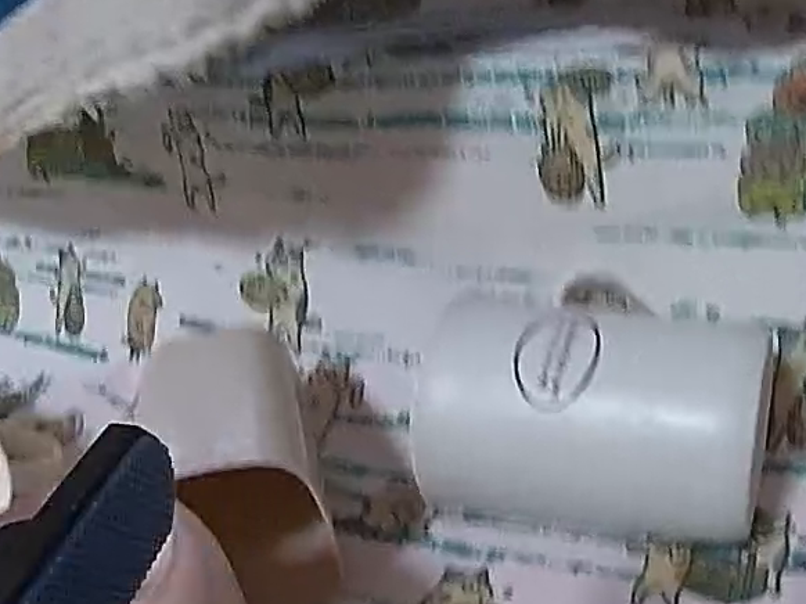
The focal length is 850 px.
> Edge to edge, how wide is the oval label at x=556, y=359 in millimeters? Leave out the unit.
27
